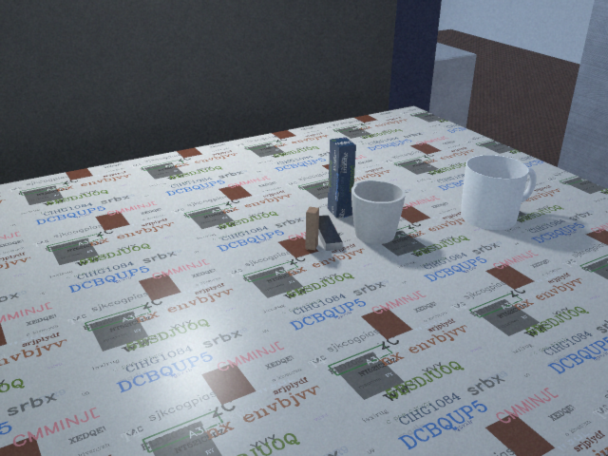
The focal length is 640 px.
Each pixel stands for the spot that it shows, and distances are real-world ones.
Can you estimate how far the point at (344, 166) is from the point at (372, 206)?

about 0.09 m

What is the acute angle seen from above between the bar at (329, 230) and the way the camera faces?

about 12°

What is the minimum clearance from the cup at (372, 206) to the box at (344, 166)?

about 0.03 m

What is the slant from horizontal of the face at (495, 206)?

about 88°

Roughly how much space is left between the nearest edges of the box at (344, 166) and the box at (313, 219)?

about 0.08 m

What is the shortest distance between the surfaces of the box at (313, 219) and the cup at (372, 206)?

about 0.05 m

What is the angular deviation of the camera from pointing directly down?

about 61°

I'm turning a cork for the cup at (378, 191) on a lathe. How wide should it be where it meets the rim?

about 0.07 m

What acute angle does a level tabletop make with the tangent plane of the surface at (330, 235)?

about 0°

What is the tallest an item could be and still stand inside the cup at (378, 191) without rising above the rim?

about 0.06 m

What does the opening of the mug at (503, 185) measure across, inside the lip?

about 0.09 m

